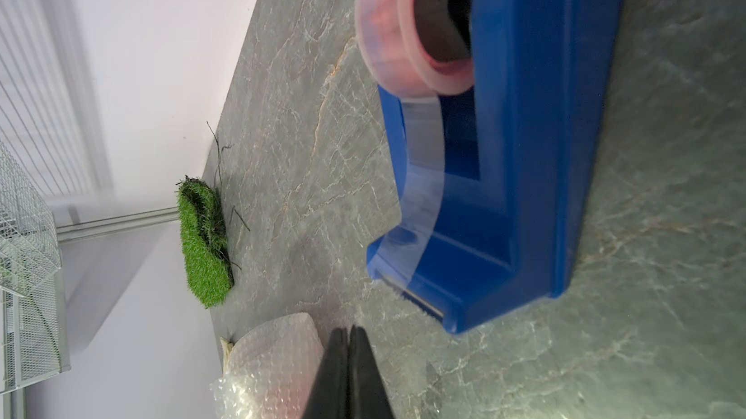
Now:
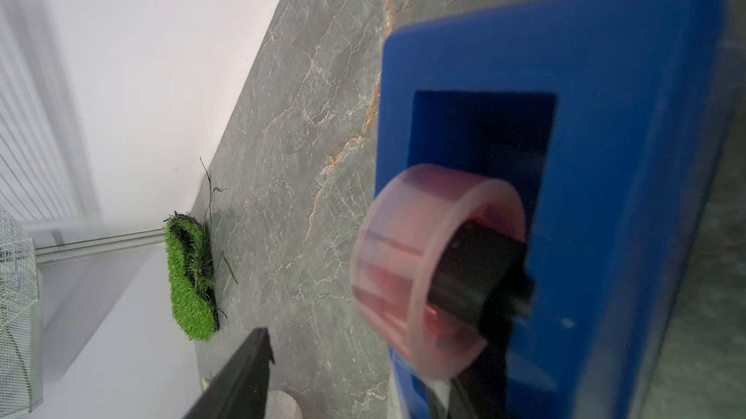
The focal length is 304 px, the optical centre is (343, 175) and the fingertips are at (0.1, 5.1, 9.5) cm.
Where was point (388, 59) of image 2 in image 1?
out of view
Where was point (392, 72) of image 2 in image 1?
out of view
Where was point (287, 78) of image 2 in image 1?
[287, 7]
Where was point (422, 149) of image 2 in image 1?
out of view
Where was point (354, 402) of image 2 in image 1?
[363, 286]
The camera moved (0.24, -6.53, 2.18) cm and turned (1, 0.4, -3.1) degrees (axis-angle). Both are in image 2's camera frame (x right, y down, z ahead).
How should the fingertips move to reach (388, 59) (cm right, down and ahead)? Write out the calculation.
In image 1: out of view, so can't triangulate
Depth: about 7.6 cm
Right of the camera: about 1.1 cm
Down from the camera: about -2.7 cm
From the fingertips = (right, down, depth) - fingertips = (1.1, -2.7, 7.6) - (0.1, 5.1, 9.5) = (1.0, -7.8, -1.9) cm
Between the fingers? no
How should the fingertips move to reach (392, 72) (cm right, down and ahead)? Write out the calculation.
In image 1: out of view, so can't triangulate
Depth: about 7.5 cm
Right of the camera: about 1.2 cm
Down from the camera: about -2.4 cm
From the fingertips = (right, down, depth) - fingertips = (1.2, -2.4, 7.5) - (0.1, 5.1, 9.5) = (1.1, -7.5, -2.0) cm
Between the fingers? no
